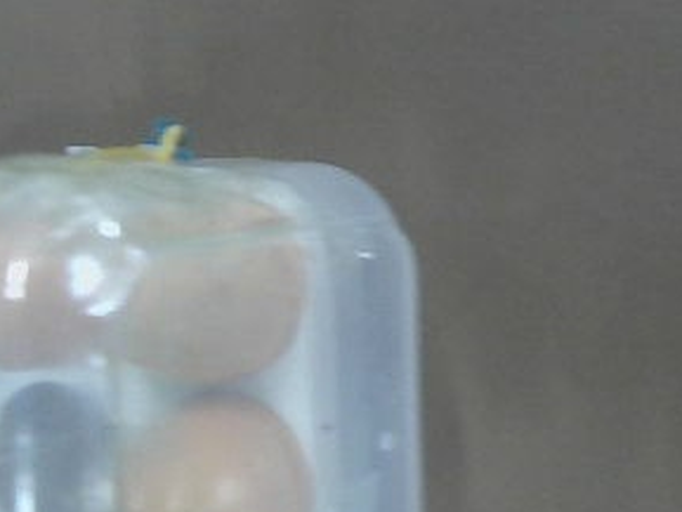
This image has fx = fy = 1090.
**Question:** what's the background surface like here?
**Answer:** It's a plain, dull brown surface with no clear markings.

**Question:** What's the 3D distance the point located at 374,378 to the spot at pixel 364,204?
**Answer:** 4.3 cm.

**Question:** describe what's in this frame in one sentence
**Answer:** A blurry close-up of a clear plastic container holding light brown eggs, on a plain brown background, with a bit of yellow and blue sticking out behind its top edge.

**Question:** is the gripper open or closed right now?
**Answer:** Can't tell, no gripper fingers are clearly visible in the photo.

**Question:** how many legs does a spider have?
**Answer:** Eight legs

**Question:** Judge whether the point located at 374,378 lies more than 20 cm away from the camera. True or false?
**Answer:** True.

